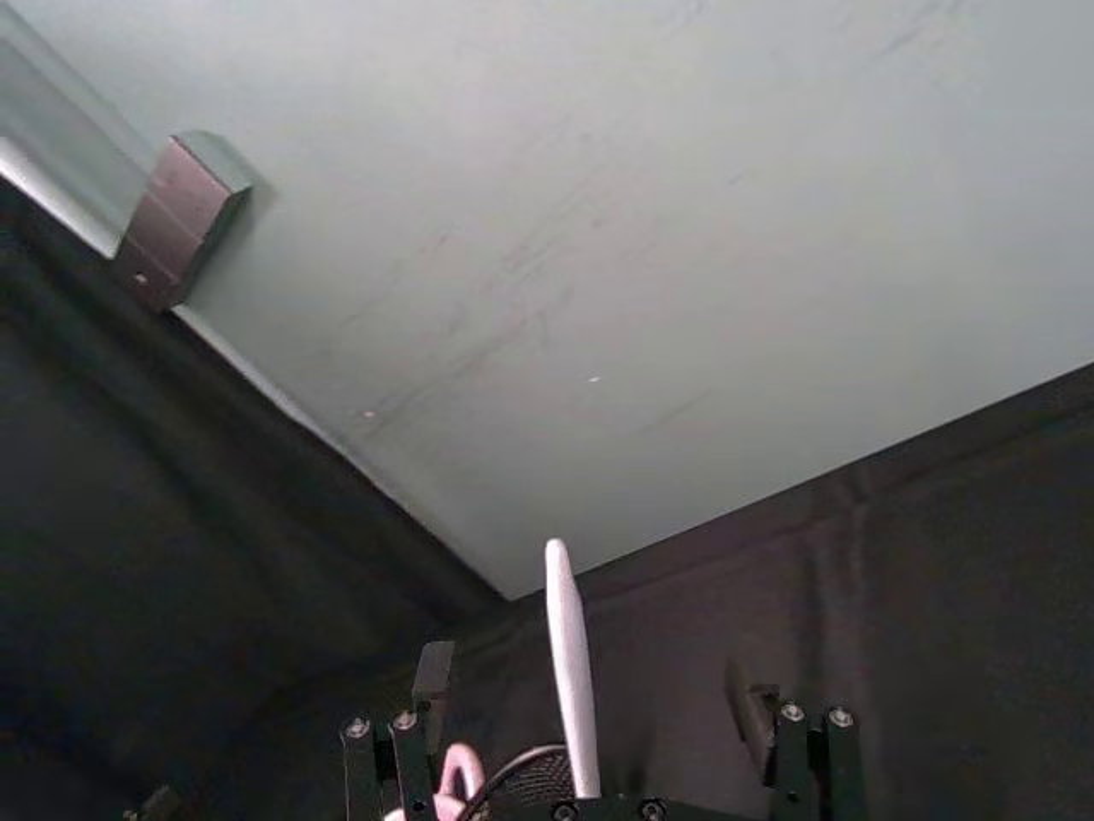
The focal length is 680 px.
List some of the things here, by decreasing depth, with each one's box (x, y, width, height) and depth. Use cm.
- black curtain: [0, 183, 501, 617], 90.4 cm
- black curtain: [203, 366, 891, 455], 30.8 cm
- black mesh basket: [458, 744, 116, 77], 25.8 cm
- white plastic stick: [545, 539, 55, 260], 19.0 cm

